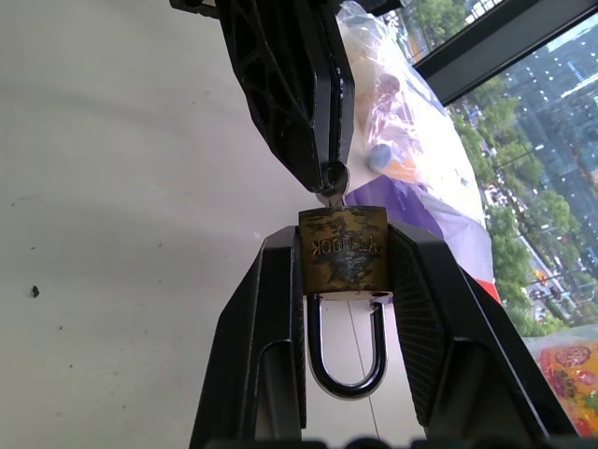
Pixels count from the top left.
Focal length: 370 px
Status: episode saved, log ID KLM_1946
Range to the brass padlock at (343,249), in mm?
From the viewpoint of this photo, the brass padlock at (343,249) is 93 mm away.
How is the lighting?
Bright daylight
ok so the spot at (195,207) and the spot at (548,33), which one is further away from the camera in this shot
Ranking the spot at (195,207) and the spot at (548,33) by depth, the farther comes out as the spot at (548,33).
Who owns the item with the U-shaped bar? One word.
Unknown
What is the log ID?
The log ID is KLM_1946.
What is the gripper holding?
A worn brass padlock
